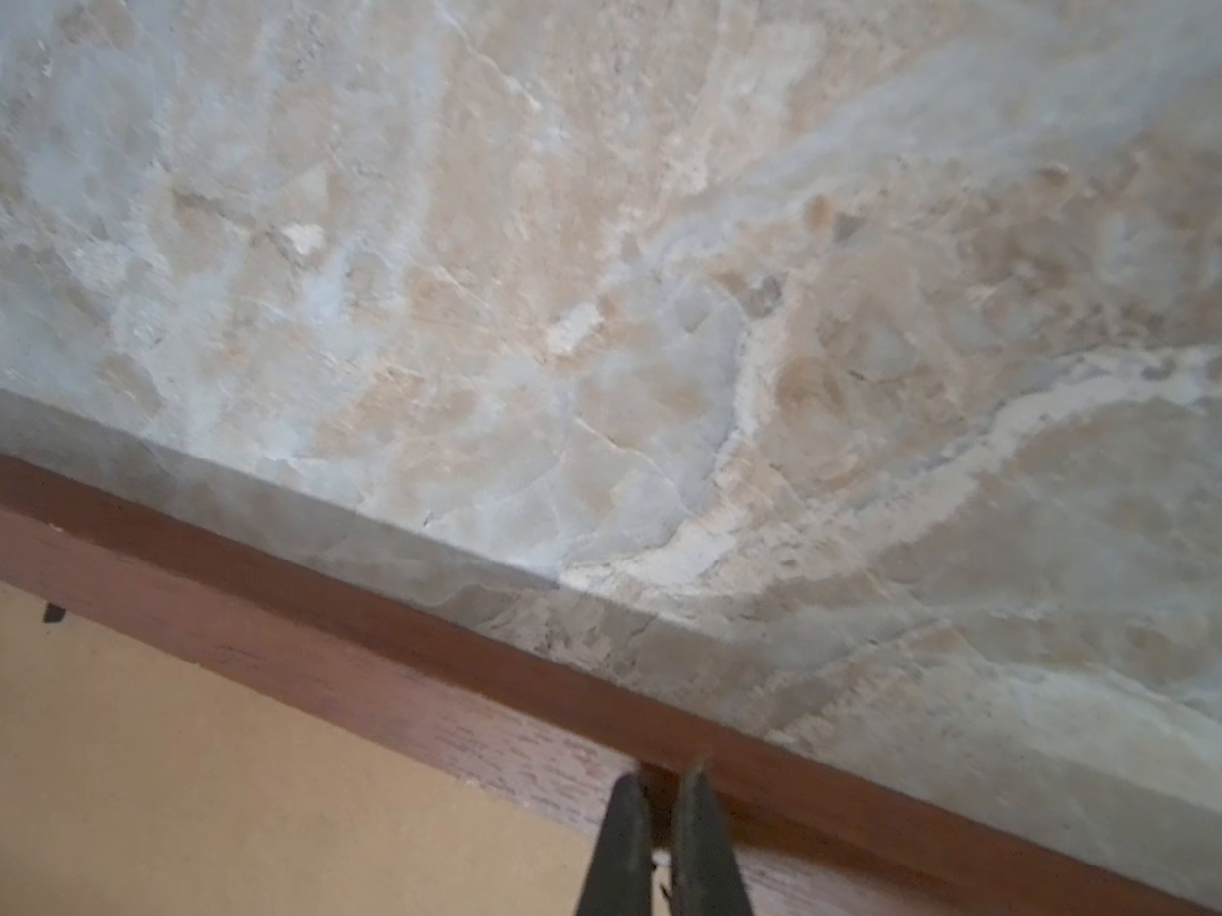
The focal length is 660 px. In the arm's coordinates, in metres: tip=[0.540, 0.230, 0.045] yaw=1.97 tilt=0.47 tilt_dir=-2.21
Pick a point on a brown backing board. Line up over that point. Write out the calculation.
Brown backing board: at (866, 864)
Where the gripper would land: (683, 770)
Error right in the picture ≈ 0.028 m
Error up in the picture ≈ -0.006 m
Picture right, in the arm's axes = (cos(yaw), sin(yaw)) = (cos(1.97), sin(1.97)) = (-0.389, 0.921)
Picture up, in the arm's axes = (-sin(yaw), cos(yaw)) = (-0.921, -0.389)
Move = error right · picture right + error up · picture up = 0.028 · (-0.389, 0.921) + (-0.006) · (-0.921, -0.389) = (-0.005, 0.028) m
Goal = tip + move = (0.540, 0.230) + (-0.005, 0.028) = (0.535, 0.258) m
Distance to move = √((-0.005)² + 0.028²) = 0.028 m
Lined up before moving (within 0.02 m)? 0.028 ≥ 0.02, so no
